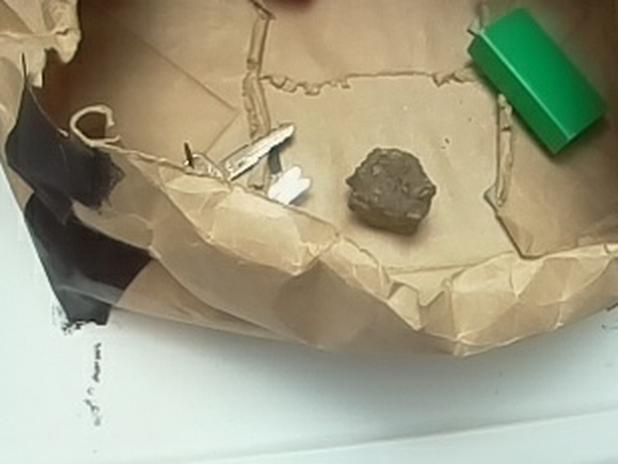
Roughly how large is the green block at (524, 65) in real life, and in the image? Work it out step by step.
Physical size ~ 6.3 cm
Endpoints: (488, 22), (583, 134)
Size in the image = sqrt((583 - 488)**2 + (134 - 22)**2) = 147 px
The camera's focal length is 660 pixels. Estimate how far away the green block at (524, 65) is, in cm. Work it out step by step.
Depth = focal length * physical size / size in the image = 660 * 6.3 / 147 = 28.3 cm
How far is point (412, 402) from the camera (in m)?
0.286
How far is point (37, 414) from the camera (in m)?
0.291
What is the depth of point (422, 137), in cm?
29.7
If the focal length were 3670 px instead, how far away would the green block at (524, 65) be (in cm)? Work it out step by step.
Depth = focal length * physical size / size in the image = 3670 * 6.3 / 147 = 157.3 cm
